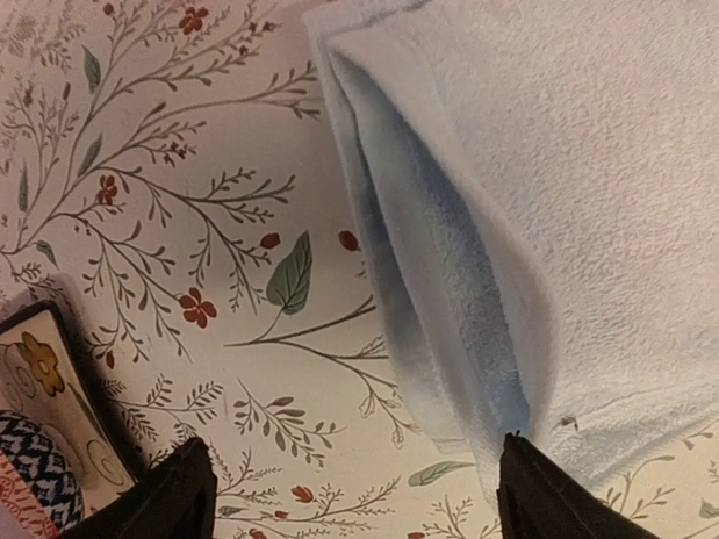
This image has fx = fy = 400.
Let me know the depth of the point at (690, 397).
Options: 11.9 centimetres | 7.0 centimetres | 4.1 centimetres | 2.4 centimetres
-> 11.9 centimetres
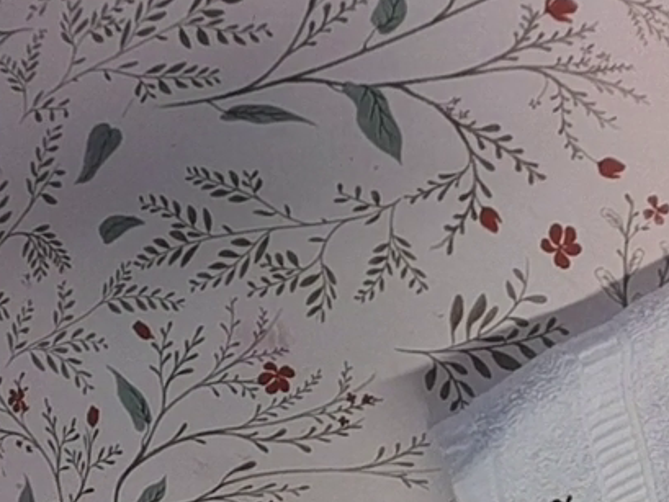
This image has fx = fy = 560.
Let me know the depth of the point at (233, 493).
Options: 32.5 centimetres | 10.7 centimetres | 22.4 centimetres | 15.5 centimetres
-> 22.4 centimetres
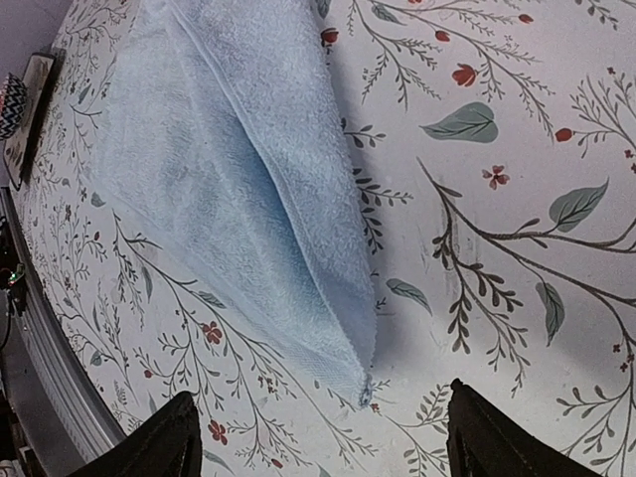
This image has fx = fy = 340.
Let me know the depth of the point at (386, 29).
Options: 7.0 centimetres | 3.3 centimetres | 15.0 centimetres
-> 15.0 centimetres
